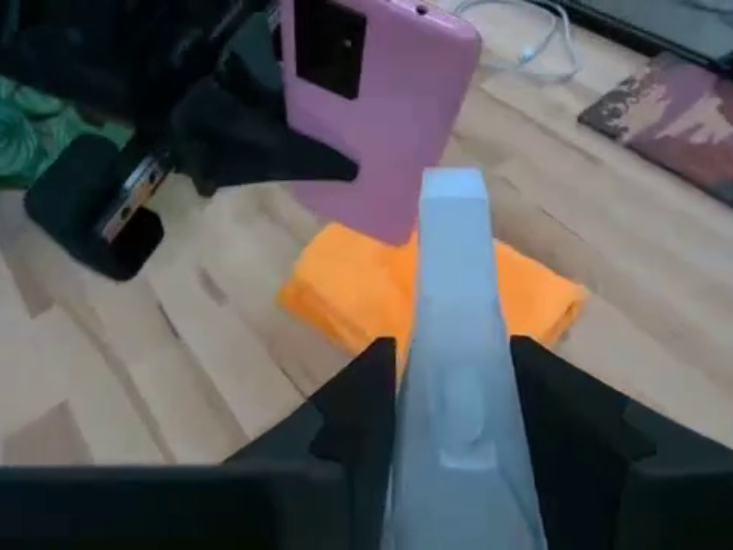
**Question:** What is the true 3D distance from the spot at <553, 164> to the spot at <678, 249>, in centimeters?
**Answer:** About 14.3 cm, straight-line.

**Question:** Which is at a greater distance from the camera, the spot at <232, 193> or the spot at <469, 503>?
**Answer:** My answer is the spot at <232, 193>.

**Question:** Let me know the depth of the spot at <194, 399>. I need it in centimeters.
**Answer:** About 37.4 cm.

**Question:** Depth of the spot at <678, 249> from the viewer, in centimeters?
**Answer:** Maybe 40.4 cm.

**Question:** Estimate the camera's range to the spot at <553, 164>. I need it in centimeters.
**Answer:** 47.9 cm, roughly.

